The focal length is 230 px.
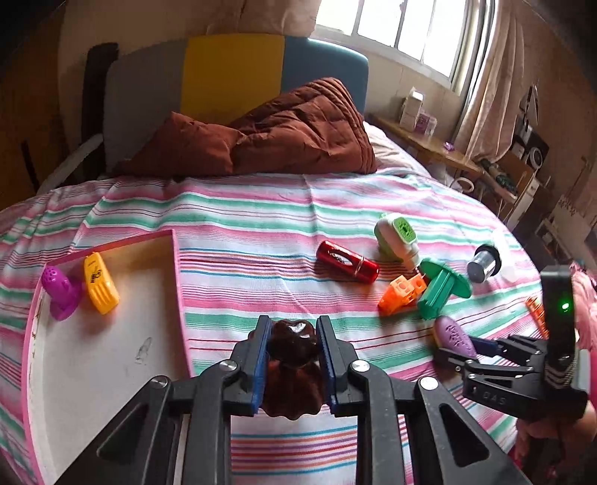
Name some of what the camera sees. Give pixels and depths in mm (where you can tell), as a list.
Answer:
- fluted toy (293, 368): 102 mm
- striped bedspread (261, 224): 285 mm
- pink-rimmed tray (175, 285)
- orange blocks (401, 295): 197 mm
- purple stamp (60, 295)
- brown quilt (284, 138): 350 mm

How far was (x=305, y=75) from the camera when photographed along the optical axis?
0.666 metres

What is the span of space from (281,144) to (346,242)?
200 mm

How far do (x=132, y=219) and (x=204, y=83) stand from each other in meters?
0.696

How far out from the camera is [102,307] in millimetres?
147

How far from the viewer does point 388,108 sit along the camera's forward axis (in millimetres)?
1041

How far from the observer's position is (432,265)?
232 millimetres

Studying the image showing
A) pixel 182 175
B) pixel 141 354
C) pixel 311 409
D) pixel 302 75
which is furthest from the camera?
pixel 302 75

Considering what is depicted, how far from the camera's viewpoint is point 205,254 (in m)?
0.232

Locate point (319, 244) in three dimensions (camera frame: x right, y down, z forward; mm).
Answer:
(31, -20, 276)

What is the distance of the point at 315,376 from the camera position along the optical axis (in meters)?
0.102

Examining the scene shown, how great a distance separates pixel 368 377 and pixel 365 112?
1.361 meters

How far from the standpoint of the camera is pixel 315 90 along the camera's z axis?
1.569ft

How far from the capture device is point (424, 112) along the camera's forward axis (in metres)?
0.975

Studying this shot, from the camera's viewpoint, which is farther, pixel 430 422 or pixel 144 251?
pixel 144 251

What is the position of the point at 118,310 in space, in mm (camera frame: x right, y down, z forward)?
(-166, 47, 167)

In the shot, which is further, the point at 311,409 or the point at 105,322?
the point at 105,322

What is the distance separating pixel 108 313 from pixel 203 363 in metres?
0.110
